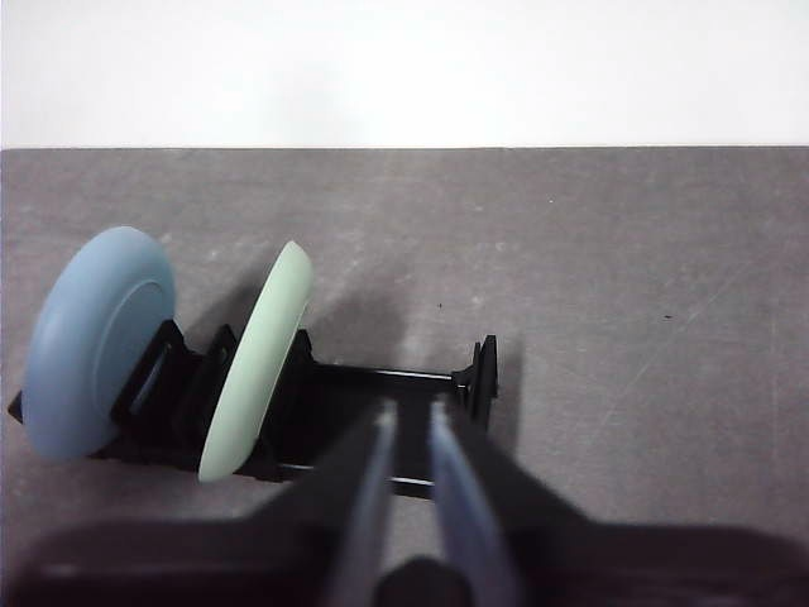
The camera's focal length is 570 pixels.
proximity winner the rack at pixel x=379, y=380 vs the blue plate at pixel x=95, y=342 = blue plate
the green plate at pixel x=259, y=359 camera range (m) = 0.366
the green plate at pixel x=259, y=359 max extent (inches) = 6.9
